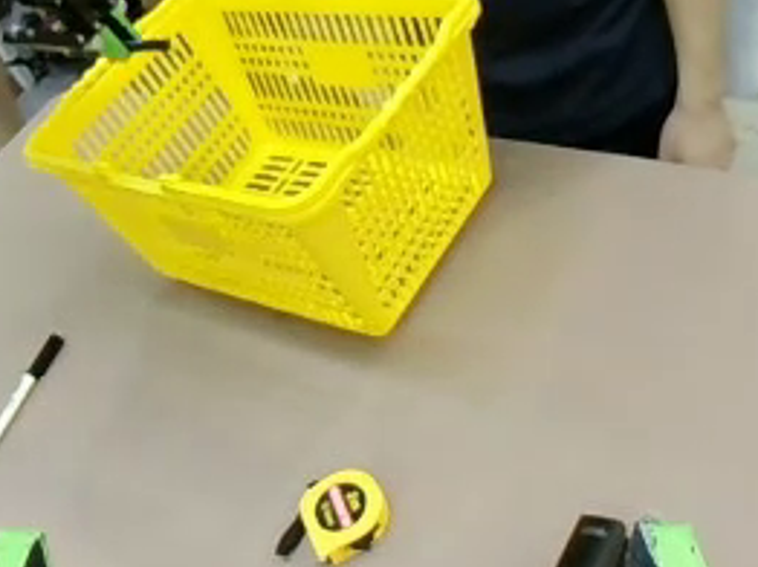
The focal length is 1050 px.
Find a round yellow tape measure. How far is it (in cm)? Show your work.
Location: (342, 516)
Opposite edges: (319, 560), (366, 474)
Size in the image = sqrt((366 - 319)^2 + (560 - 474)^2) = 98 px
True size ≈ 6.9 cm
Depth = focal length * true size / size in the image = 1050 * 6.9 / 98 = 73.9 cm
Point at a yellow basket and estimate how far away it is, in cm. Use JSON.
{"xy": [273, 203], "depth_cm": 70.0}
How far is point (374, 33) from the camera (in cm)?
88.4
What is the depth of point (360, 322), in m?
0.805
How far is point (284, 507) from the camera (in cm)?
75.2
